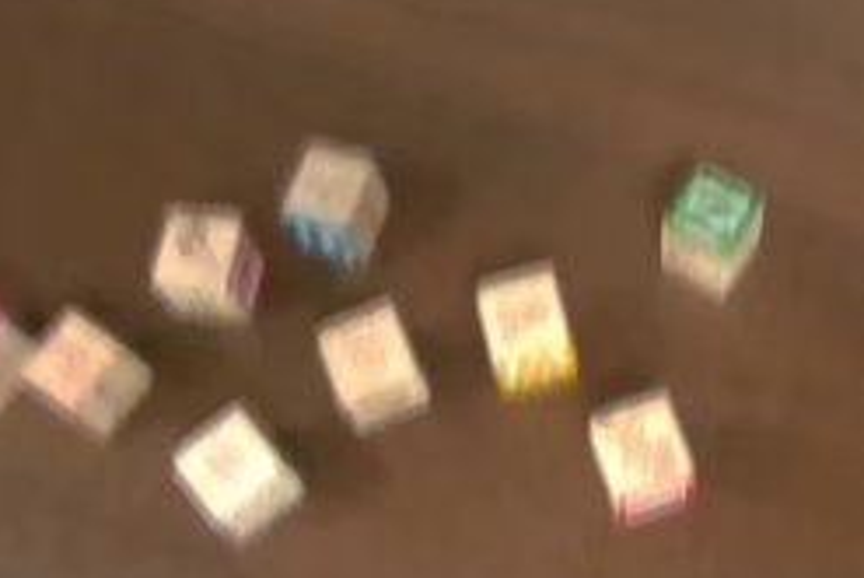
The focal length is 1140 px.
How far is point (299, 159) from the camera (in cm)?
48.9
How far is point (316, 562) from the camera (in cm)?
42.1
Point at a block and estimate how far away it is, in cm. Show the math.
Location: (379, 383)
Edge pixels: (348, 311), (394, 422)
Apparent size = √((394 − 348)² + (422 − 311)²) = 120 px
Actual size ≈ 4.5 cm
Distance from the camera = focal length × actual size / apparent size = 1140 × 4.5 / 120 = 42.8 cm
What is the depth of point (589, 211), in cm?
47.1
